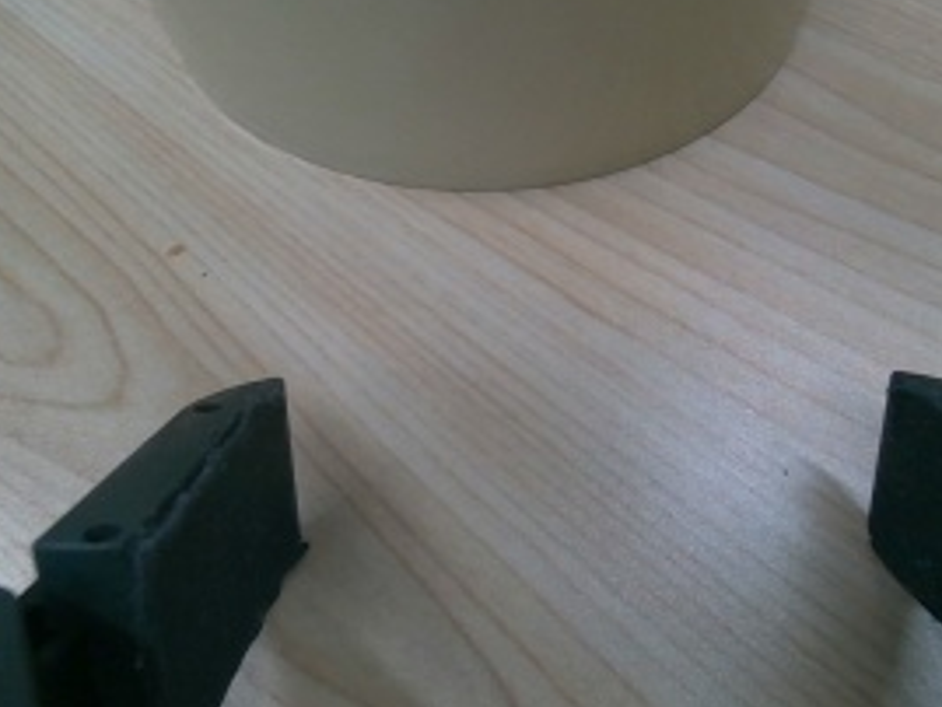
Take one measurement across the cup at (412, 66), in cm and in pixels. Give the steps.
Physical size ≈ 10.7 cm
Opposite edges: (187, 66), (779, 66)
Apparent size = 779 - 187 = 592 px
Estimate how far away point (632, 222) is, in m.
0.127
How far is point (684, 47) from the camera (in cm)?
11.7
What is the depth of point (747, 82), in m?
0.135
